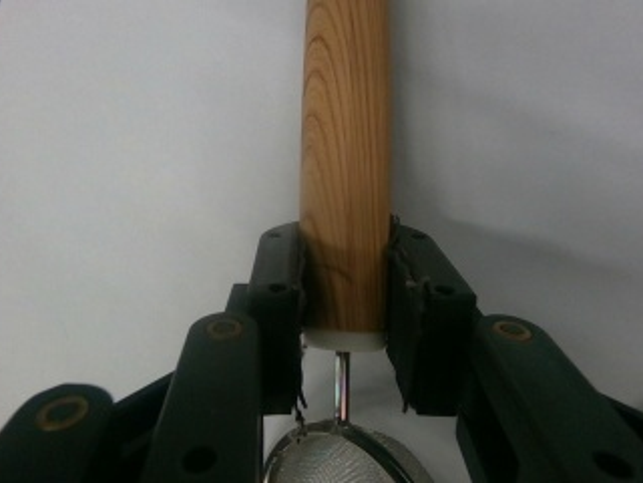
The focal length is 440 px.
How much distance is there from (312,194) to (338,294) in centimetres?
2.3

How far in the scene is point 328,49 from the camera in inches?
3.68

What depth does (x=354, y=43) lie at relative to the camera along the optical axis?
9.1 centimetres

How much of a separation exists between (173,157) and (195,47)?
0.112 ft

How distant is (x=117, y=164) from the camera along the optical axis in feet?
0.450

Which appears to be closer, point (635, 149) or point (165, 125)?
point (635, 149)

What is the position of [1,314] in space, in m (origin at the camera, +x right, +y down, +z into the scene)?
(-0.115, 0.026, 0.150)

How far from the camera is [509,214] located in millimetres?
110

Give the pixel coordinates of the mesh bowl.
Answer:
[346,455]

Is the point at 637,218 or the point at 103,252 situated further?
the point at 103,252

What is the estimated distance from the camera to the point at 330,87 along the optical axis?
3.69 inches

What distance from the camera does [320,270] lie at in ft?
0.314

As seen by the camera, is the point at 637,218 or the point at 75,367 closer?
the point at 637,218

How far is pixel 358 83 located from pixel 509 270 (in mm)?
59

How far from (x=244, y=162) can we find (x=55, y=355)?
3.71 inches

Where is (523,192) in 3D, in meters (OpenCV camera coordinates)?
(0.049, -0.012, 0.109)

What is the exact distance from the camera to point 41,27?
0.144 meters

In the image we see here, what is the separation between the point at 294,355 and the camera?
3.02 inches
